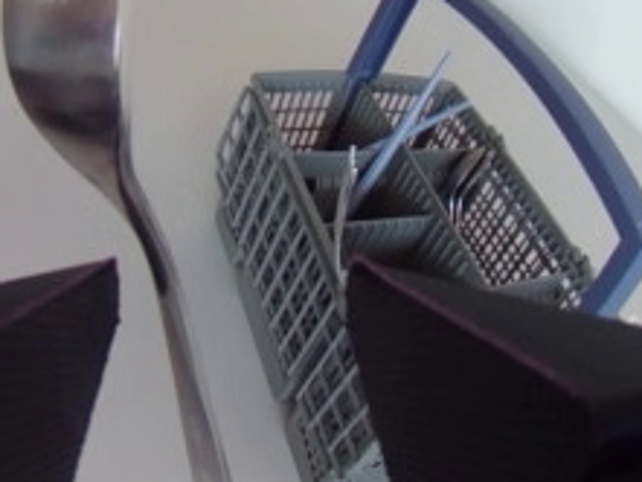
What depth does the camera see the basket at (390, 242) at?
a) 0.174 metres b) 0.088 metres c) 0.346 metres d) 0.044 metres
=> c
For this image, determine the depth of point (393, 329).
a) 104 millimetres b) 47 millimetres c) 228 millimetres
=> a
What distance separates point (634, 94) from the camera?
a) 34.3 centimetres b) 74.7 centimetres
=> b
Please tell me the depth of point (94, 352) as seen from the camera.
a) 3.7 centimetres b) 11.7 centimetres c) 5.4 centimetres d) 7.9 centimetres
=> b
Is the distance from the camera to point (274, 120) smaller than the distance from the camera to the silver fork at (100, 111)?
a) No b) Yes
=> a
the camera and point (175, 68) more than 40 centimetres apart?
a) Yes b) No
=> a
